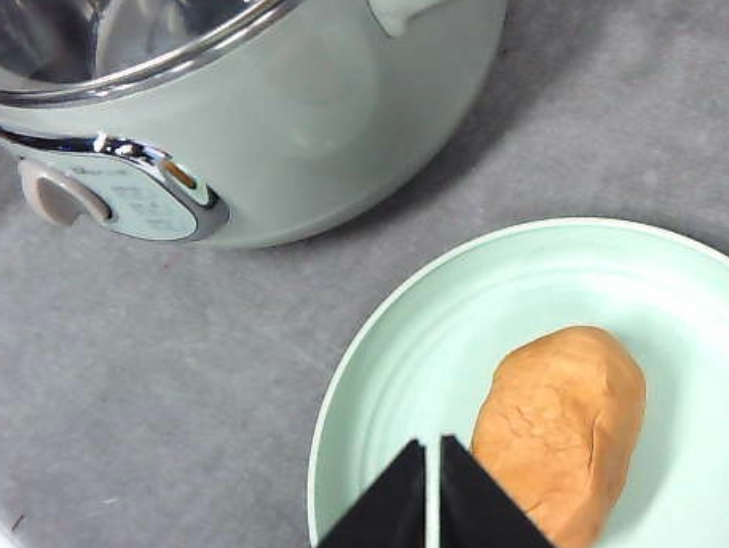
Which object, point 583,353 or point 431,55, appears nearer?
point 583,353

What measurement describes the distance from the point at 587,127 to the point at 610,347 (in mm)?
132

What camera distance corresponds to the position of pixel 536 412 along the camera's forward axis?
0.769ft

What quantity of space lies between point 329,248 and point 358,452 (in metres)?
0.107

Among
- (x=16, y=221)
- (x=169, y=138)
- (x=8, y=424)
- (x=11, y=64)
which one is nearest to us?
(x=169, y=138)

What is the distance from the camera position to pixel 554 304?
29.9 centimetres

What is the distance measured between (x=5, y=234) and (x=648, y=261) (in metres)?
0.365

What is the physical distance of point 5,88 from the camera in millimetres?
283

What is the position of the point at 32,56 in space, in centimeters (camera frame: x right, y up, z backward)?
(-15.2, 10.0, -35.2)

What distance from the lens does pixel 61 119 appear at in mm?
271

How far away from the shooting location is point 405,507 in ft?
0.318

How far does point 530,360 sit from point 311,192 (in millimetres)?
120

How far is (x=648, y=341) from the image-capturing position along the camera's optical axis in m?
0.282

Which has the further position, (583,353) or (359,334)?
(359,334)

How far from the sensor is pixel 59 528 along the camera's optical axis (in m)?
0.353

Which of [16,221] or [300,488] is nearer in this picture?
[300,488]

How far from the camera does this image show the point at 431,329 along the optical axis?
0.310 metres

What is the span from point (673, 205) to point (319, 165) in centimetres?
15.3

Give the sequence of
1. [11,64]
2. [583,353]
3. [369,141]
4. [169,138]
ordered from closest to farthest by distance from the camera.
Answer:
[583,353] < [169,138] < [369,141] < [11,64]

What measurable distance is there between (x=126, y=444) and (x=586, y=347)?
23.0 cm

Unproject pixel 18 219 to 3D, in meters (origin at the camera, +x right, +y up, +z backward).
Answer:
(-0.203, 0.032, -0.449)

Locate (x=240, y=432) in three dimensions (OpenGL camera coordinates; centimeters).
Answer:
(-5.7, -7.3, -33.9)

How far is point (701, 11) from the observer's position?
33.6 centimetres
